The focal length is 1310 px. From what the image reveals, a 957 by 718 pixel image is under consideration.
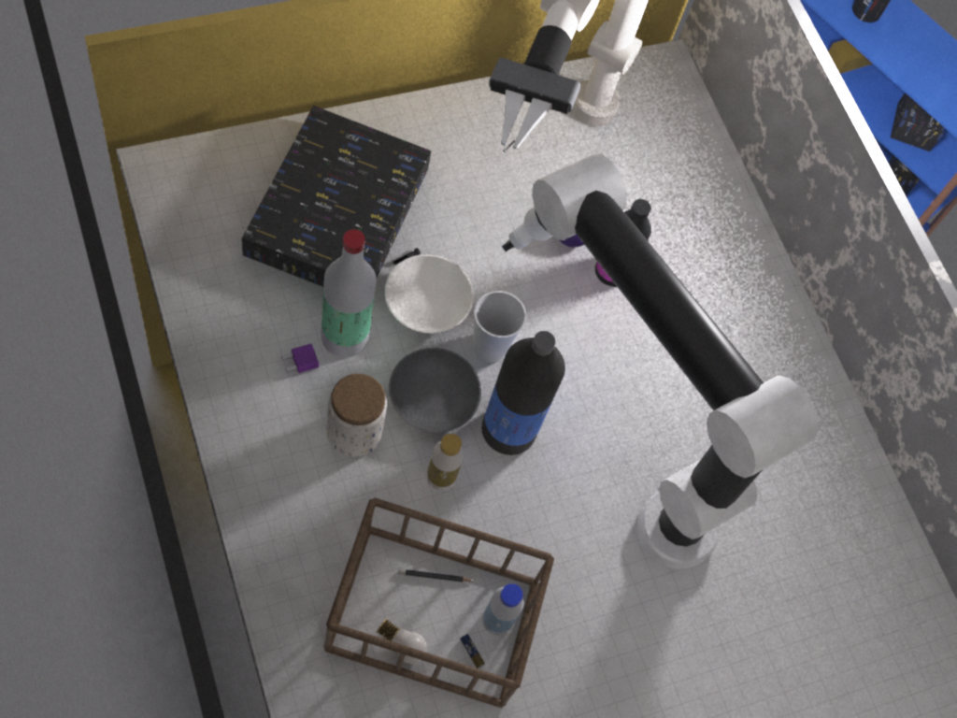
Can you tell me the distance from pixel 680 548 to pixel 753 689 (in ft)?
0.751

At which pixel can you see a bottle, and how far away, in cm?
(522, 394), 183.7 cm

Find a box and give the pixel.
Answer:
[335,196]

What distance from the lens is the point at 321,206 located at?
6.956 ft

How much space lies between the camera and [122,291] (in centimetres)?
311.5

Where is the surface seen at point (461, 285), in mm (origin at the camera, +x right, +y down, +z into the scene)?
(-28, -119, 2128)

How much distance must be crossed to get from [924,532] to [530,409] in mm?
691

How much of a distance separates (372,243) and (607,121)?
51.4 centimetres

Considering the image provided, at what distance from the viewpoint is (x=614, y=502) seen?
2025 millimetres

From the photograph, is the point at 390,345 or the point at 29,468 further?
the point at 29,468

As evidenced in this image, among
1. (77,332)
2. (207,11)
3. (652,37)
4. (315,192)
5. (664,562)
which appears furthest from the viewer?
(207,11)

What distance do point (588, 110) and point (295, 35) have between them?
1.721ft

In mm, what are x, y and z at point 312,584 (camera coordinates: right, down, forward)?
(-241, 328, 1906)

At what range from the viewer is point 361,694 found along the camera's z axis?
1.847 meters

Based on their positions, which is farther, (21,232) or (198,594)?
(21,232)

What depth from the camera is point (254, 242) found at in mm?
2075

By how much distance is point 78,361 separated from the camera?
118.97 inches

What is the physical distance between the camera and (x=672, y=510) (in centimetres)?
187.2

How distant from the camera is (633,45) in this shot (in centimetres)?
216.8
